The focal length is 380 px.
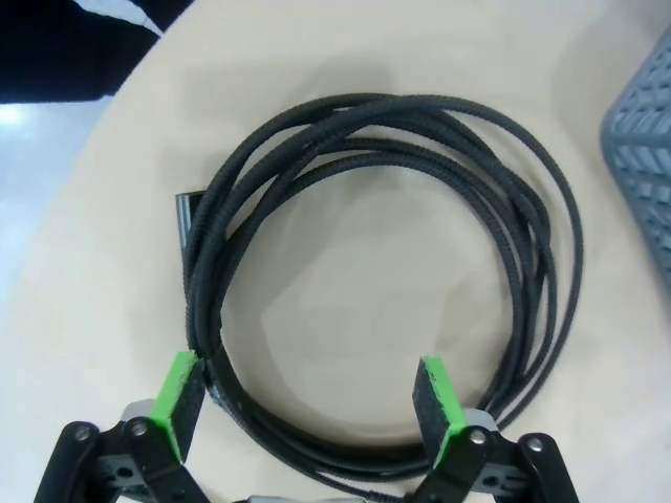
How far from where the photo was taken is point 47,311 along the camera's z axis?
155 mm

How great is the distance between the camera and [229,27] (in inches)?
4.81

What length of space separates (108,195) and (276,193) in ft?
0.252

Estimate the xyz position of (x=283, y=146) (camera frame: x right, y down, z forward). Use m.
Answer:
(-0.017, -0.037, 0.119)

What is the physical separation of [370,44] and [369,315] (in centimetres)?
10.6

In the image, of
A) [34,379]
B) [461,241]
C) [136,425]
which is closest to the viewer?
[136,425]

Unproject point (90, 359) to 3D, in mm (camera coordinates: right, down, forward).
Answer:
(-125, 51, 162)

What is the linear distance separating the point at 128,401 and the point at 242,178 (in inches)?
5.31

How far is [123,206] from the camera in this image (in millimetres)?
141

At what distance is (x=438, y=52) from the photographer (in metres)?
0.125

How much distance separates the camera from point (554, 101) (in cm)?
12.8

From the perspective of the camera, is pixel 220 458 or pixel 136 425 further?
pixel 220 458

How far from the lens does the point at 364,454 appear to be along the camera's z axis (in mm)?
168

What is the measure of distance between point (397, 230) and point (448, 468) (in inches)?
3.53

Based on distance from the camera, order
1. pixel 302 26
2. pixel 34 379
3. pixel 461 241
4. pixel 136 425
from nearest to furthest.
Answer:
pixel 136 425, pixel 302 26, pixel 461 241, pixel 34 379

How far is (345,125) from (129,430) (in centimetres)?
10.9

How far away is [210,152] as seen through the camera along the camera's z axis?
5.34 inches

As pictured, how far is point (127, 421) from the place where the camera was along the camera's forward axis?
0.280 ft

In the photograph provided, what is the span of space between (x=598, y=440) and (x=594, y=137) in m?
0.180

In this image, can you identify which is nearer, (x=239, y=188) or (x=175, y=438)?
(x=175, y=438)

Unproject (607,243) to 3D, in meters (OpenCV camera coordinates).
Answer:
(0.125, -0.008, 0.144)

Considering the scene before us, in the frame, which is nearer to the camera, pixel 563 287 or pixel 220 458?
pixel 563 287

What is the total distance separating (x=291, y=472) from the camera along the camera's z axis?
179 millimetres
